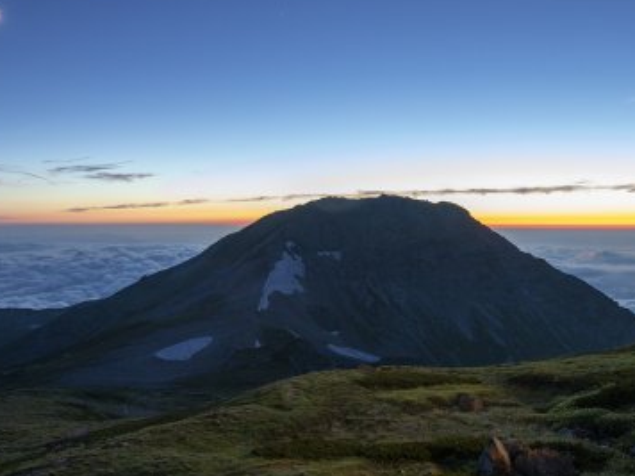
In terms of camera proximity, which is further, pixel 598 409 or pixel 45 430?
pixel 45 430

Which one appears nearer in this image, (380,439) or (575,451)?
(575,451)

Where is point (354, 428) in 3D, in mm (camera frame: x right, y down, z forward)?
(2469, 12790, 42523)

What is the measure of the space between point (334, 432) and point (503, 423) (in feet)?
36.6

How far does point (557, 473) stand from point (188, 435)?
23.4 metres

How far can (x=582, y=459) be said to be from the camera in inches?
1130

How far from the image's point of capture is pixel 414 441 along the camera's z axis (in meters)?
36.1

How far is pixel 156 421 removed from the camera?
5996 centimetres

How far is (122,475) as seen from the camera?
104ft

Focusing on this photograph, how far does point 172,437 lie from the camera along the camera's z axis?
4051 centimetres

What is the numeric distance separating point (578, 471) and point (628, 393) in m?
18.1

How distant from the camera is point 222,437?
40876 millimetres

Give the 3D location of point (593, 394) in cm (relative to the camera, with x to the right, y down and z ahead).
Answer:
(1943, 1110, 4431)

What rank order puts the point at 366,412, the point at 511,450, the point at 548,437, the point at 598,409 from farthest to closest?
the point at 366,412 → the point at 598,409 → the point at 548,437 → the point at 511,450

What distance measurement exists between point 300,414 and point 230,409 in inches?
256

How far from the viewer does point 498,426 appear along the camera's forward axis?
132 ft

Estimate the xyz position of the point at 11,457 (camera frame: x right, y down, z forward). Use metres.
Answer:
(-21.06, 15.18, 44.71)

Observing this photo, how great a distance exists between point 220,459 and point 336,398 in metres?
19.8

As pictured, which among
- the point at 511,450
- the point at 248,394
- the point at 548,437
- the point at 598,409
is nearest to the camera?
the point at 511,450

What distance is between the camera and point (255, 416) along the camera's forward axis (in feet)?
150

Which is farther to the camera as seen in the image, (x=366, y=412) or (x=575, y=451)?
(x=366, y=412)

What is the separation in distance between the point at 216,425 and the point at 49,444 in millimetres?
14785

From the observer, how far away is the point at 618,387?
4358 cm
